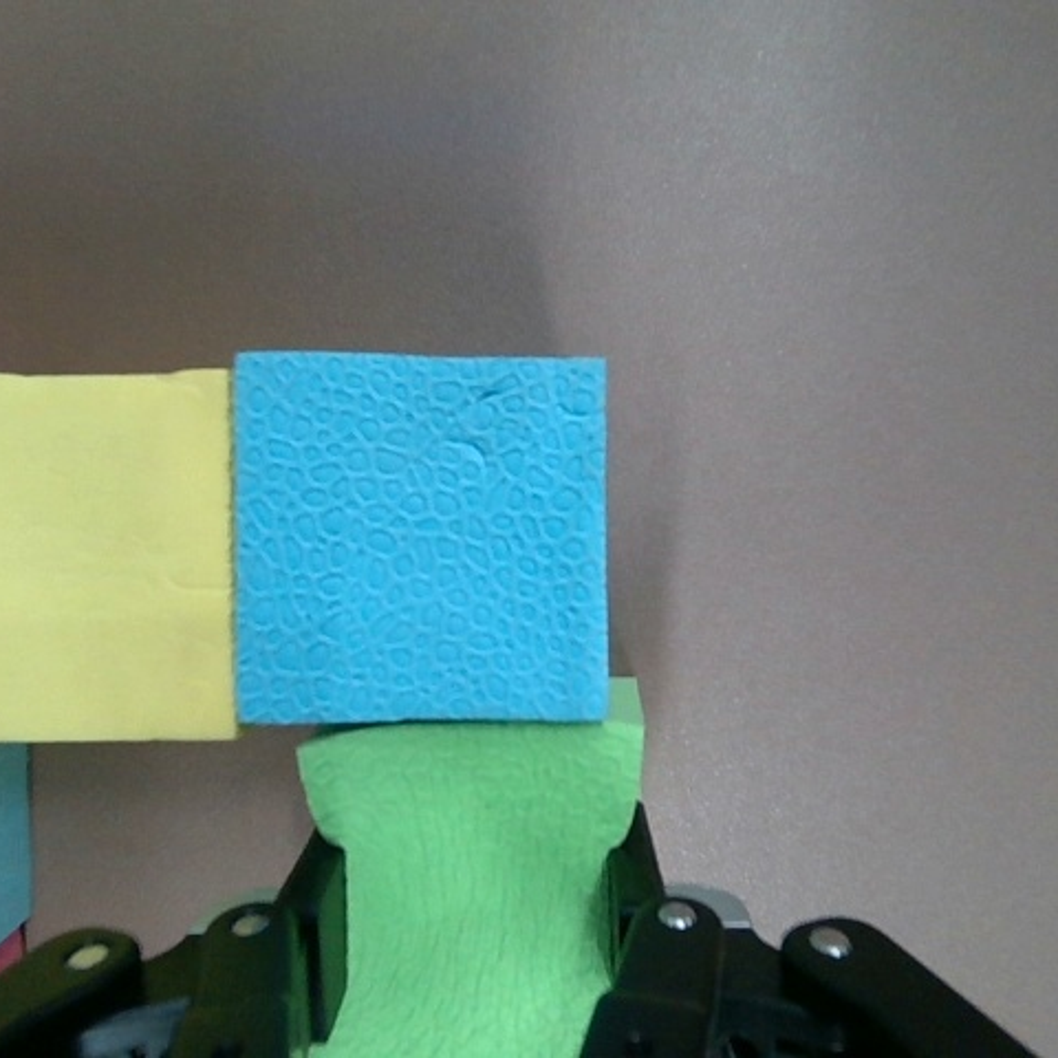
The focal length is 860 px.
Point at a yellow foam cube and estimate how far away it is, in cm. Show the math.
Pixel: (36, 523)
Opposite edges: (32, 377), (38, 739)
Size in pixels = sqrt((38 - 32)^2 + (739 - 377)^2) = 362 px
Physical size ≈ 5.7 cm
Distance = focal length * physical size / size in pixels = 860 * 5.7 / 362 = 13.5 cm
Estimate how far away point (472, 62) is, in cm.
19.8
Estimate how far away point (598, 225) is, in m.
0.198
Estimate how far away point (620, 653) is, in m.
0.196
